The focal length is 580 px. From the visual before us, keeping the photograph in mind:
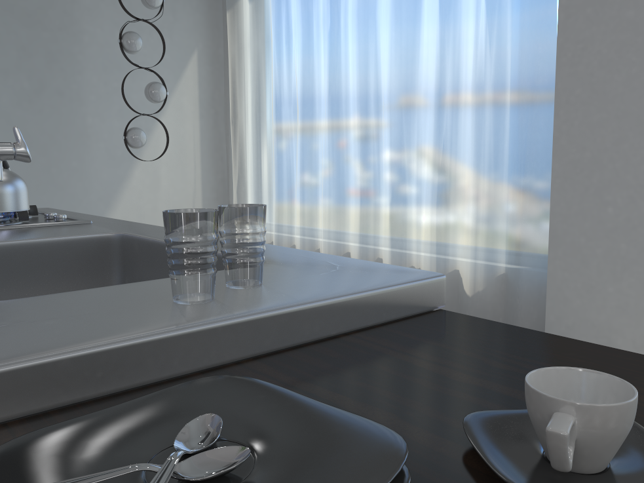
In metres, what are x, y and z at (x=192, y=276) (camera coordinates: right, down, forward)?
(-0.16, 0.04, 0.73)

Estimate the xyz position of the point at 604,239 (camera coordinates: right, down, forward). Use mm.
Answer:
(1345, -9, 2773)

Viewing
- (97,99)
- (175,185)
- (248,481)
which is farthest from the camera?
(175,185)

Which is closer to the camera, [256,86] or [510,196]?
[510,196]

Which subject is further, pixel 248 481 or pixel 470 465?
pixel 470 465

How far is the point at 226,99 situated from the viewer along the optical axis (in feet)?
17.6

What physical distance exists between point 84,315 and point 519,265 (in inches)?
111

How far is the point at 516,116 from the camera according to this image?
3.13m

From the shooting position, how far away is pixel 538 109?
3.02 meters

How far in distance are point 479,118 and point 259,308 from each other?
2.84 meters

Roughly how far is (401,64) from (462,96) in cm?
50

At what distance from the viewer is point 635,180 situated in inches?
104

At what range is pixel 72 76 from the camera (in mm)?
4563

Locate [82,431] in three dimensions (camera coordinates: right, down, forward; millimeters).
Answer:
(-170, 135, 413)

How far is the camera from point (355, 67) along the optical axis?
3991 millimetres

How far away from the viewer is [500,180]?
329cm

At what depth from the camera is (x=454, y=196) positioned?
3.53 meters

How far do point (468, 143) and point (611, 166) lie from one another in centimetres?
84

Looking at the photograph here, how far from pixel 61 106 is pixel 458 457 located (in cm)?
476

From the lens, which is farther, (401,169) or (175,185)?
(175,185)

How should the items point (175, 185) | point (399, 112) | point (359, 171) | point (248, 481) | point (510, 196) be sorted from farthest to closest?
point (175, 185) → point (359, 171) → point (399, 112) → point (510, 196) → point (248, 481)

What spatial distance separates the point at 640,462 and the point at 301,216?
4.17 m

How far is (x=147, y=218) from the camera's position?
5.08 metres
